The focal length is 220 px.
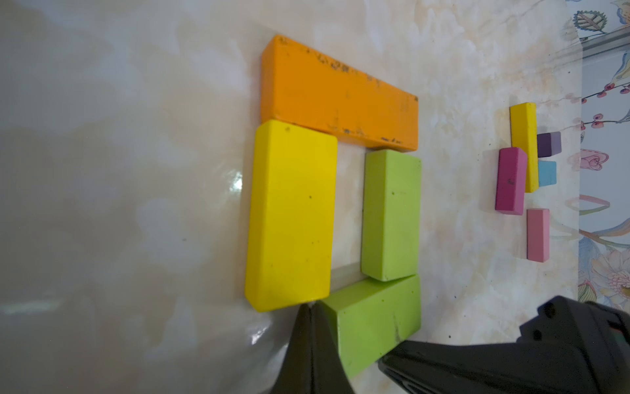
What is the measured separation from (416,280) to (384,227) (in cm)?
3.9

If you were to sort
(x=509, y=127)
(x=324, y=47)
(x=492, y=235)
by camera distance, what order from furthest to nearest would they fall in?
1. (x=509, y=127)
2. (x=492, y=235)
3. (x=324, y=47)

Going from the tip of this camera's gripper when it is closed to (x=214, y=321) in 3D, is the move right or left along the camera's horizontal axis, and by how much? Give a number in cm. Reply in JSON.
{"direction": "left", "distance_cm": 3.5}

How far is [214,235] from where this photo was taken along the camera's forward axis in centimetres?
7.8

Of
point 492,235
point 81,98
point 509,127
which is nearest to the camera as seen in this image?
point 81,98

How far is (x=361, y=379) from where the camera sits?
11.9cm

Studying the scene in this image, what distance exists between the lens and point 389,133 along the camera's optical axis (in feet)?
0.354

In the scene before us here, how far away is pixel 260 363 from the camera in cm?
8.8

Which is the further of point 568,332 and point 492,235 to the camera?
point 492,235

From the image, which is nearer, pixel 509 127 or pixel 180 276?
pixel 180 276

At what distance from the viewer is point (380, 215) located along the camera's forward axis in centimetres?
10.8

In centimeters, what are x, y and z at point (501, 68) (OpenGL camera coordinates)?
(19.8, 12.2, -23.0)

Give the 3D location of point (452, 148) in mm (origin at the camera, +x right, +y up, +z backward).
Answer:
(110, 33, -172)

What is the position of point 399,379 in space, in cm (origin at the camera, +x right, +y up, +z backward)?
(4.6, -9.2, -11.5)

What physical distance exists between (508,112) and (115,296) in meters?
0.344

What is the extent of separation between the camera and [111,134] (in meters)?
0.063

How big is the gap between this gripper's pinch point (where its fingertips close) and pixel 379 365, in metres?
0.057

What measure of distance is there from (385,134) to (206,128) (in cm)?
7.8

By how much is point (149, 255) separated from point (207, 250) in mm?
16

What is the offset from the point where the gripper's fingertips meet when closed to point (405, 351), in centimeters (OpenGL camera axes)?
(4.7, -2.5, -1.7)

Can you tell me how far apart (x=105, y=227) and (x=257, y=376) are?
0.074m

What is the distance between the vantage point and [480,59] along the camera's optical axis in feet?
0.658

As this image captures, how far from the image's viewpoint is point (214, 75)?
0.254 ft

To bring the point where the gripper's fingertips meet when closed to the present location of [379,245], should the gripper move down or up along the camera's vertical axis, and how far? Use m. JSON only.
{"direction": "up", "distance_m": 0.026}

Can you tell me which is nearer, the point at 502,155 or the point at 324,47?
the point at 324,47

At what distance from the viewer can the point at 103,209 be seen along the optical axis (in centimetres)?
6.2

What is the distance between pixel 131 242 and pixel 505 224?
0.313 m
